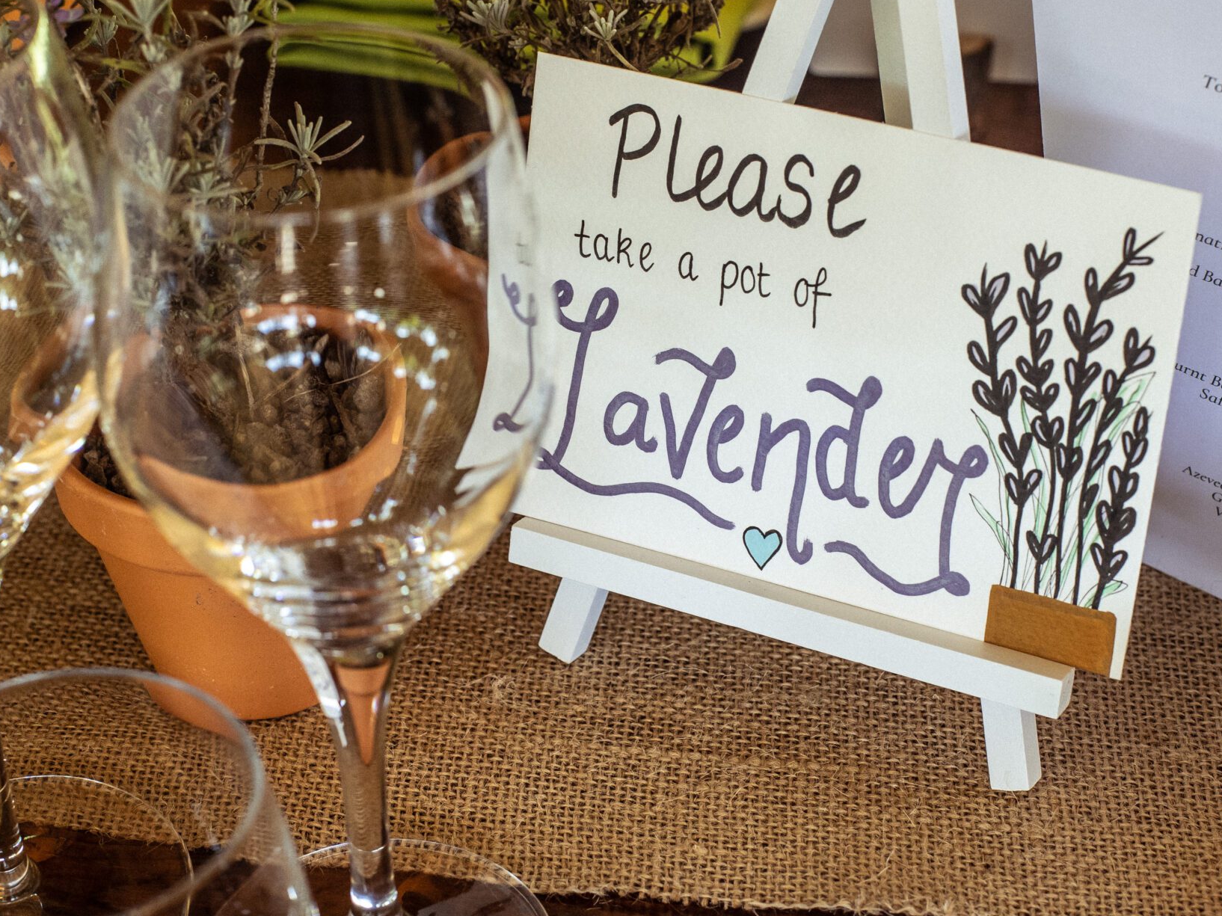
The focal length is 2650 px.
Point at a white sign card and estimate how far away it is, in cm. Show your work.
Position in the image: (848, 351)
Opposite edges: (544, 241), (1152, 454)
Span in the image = sqrt((1152 - 544)**2 + (454 - 241)**2) = 644 px
Physical span ~ 18.7 cm
Depth = focal length * physical span / span in the image = 2650 * 18.7 / 644 = 76.9 cm
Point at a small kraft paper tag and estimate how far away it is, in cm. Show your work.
Position in the image: (1051, 628)
Opposite edges: (987, 611), (1112, 647)
Span in the image = sqrt((1112 - 987)**2 + (647 - 611)**2) = 130 px
Physical span ~ 3.7 cm
Depth = focal length * physical span / span in the image = 2650 * 3.7 / 130 = 75.4 cm
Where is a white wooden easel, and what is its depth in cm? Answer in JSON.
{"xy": [917, 98], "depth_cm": 75.3}
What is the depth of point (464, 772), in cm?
79.8
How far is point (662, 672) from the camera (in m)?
0.831
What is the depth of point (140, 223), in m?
0.603
